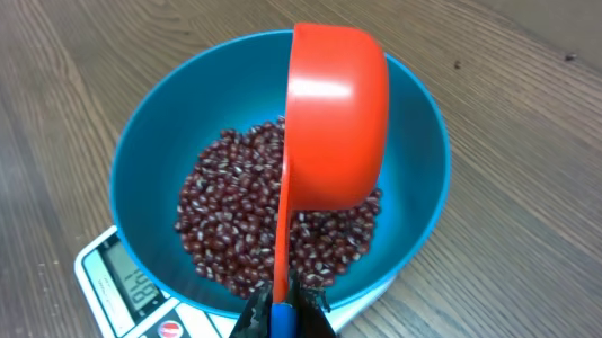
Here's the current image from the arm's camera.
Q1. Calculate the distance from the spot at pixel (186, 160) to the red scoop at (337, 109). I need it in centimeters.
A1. Best guess: 16.4 centimeters.

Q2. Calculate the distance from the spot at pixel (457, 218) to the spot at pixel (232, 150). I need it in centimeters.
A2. Best guess: 16.5 centimeters.

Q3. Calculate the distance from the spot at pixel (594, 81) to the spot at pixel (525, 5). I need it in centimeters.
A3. Best guess: 11.0 centimeters.

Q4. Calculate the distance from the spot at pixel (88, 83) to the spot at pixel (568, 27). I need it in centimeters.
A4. Best guess: 47.4 centimeters.

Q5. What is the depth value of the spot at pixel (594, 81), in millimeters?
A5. Looks like 318 millimeters.

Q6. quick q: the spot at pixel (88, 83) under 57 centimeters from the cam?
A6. Yes.

